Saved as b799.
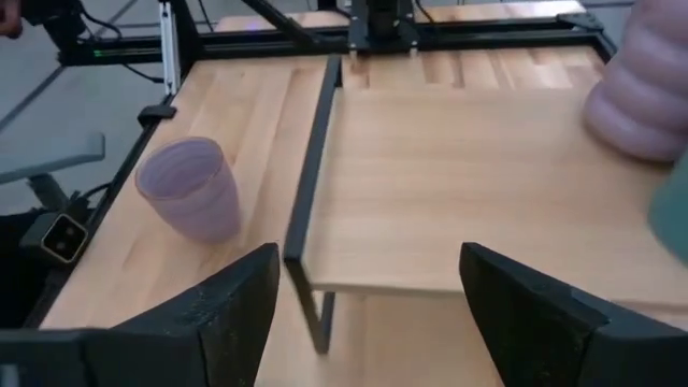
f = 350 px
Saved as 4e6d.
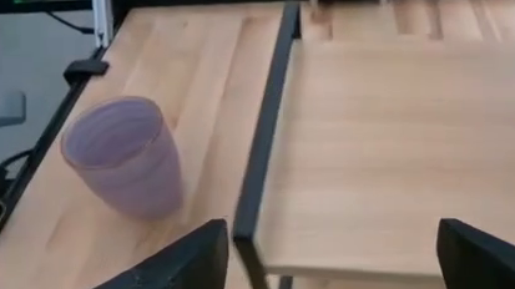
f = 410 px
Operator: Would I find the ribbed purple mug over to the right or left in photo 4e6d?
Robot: left
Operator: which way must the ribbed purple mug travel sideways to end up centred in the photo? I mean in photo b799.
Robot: right
